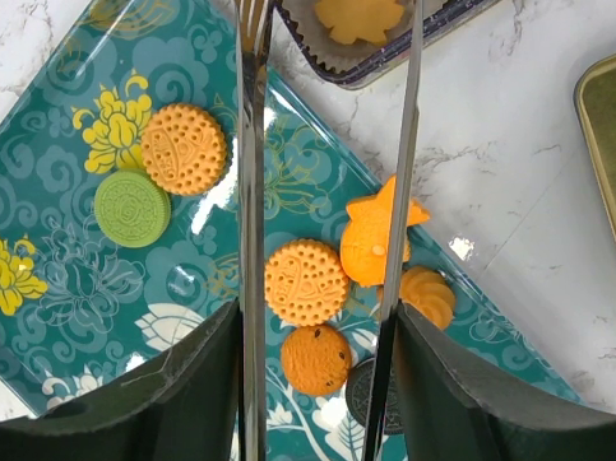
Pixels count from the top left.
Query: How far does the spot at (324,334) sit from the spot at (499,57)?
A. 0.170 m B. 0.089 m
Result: A. 0.170 m
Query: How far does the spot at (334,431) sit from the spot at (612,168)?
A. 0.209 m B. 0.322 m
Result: A. 0.209 m
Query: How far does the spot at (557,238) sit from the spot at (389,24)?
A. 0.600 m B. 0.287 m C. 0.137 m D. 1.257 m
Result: C. 0.137 m
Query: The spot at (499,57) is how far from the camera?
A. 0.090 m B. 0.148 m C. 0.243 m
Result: C. 0.243 m
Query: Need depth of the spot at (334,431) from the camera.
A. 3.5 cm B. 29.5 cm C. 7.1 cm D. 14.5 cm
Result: B. 29.5 cm
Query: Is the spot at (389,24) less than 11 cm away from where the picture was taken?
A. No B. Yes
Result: A. No
